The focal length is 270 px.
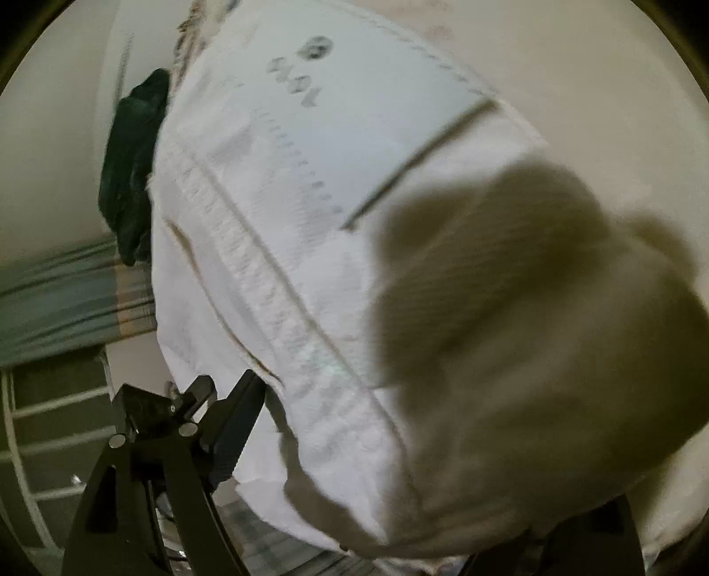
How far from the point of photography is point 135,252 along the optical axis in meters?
1.230

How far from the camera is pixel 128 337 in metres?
1.620

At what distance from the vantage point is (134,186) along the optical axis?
957 mm

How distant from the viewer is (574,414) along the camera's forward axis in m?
0.043

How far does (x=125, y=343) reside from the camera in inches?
61.88

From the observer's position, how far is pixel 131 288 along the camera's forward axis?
170.1 centimetres

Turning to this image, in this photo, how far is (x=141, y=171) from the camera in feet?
3.004

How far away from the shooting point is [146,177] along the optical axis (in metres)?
0.942
